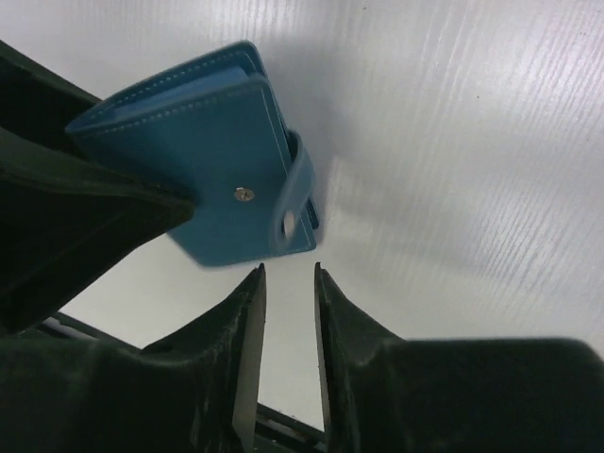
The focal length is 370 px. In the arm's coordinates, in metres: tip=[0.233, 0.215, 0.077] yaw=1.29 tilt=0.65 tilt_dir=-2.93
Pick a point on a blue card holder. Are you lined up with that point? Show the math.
Blue card holder: at (200, 127)
Going straight down, the gripper lands at: (332, 230)
Offset right in the image ≈ -0.029 m
Offset up in the image ≈ 0.058 m
Image right, in the arm's axes = (cos(yaw), sin(yaw)) = (cos(1.29), sin(1.29)) = (0.277, 0.961)
Image up, in the arm's axes = (-sin(yaw), cos(yaw)) = (-0.961, 0.277)
Move = offset right × image right + offset up × image up = -0.029 × (0.277, 0.961) + 0.058 × (-0.961, 0.277) = (-0.064, -0.012) m
Goal = tip + move = (0.233, 0.215) + (-0.064, -0.012) = (0.169, 0.203) m
Distance to move = √((-0.064)² + (-0.012)²) = 0.065 m
Lined up (within 0.02 m)? 0.065 ≥ 0.02, so no
